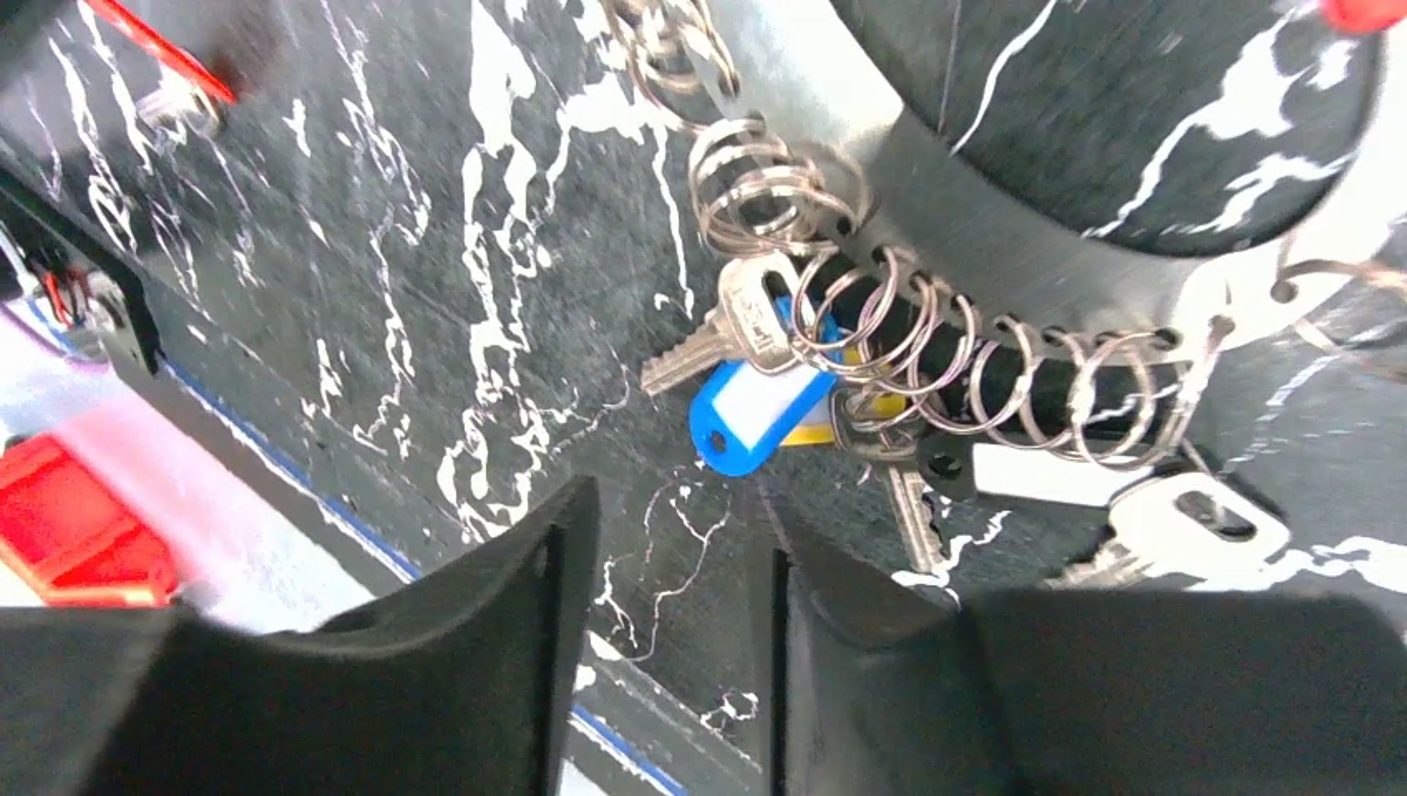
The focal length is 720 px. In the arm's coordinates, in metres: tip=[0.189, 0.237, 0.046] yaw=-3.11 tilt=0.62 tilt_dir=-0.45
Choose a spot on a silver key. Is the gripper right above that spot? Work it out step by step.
Silver key: at (730, 332)
Where the gripper would land: (724, 433)
Gap right in the image ≈ -0.001 m
Gap up in the image ≈ 0.023 m
Image right, in the arm's axes = (cos(yaw), sin(yaw)) = (cos(-3.11), sin(-3.11)) = (-1.000, -0.032)
Image up, in the arm's axes = (-sin(yaw), cos(yaw)) = (0.032, -1.000)
Move = gap right × image right + gap up × image up = -0.001 × (-1.000, -0.032) + 0.023 × (0.032, -1.000) = (0.002, -0.023) m
Target = tip + move = (0.189, 0.237) + (0.002, -0.023) = (0.191, 0.214) m
Length of the move = √(0.002² + (-0.023)²) = 0.023 m
Lined up (within 0.02 m)? 0.023 ≥ 0.02, so no
